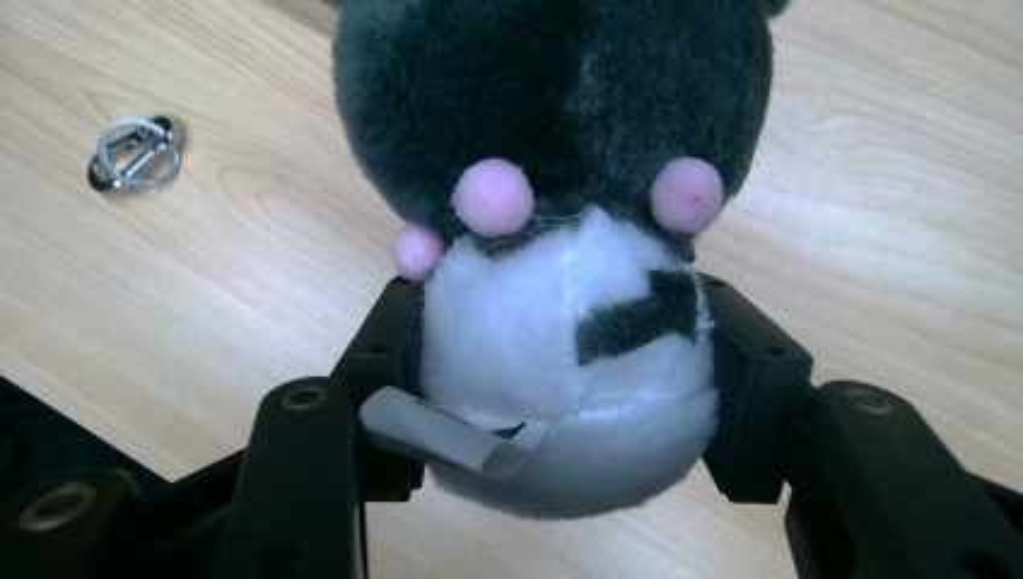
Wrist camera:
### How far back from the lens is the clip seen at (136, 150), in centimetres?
24.4 cm

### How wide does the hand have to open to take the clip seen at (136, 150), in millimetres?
38 mm

